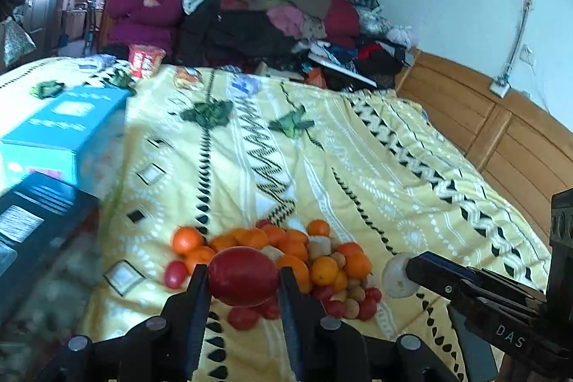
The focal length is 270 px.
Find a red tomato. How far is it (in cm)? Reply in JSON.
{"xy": [242, 276], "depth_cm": 11.0}
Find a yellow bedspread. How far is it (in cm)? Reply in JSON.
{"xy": [372, 170], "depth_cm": 67.9}
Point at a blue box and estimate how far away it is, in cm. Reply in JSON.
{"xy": [72, 140], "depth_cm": 17.1}
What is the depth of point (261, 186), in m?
0.448
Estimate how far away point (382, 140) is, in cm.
84.0
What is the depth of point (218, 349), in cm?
22.0
